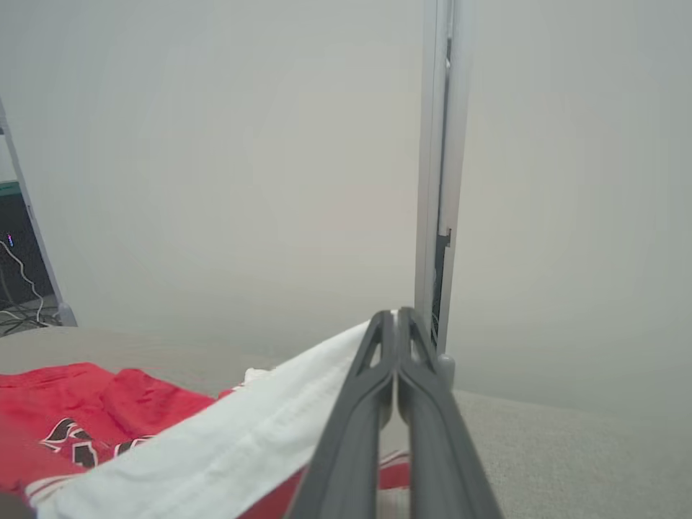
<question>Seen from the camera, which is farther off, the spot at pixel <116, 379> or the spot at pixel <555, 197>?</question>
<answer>spot at pixel <555, 197></answer>
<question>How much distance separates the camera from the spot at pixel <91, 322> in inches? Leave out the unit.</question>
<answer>41.1</answer>
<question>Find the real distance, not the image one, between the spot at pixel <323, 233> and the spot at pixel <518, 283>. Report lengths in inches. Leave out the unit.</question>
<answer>15.0</answer>
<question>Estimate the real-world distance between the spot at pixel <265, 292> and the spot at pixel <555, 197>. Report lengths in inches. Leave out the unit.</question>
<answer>23.6</answer>
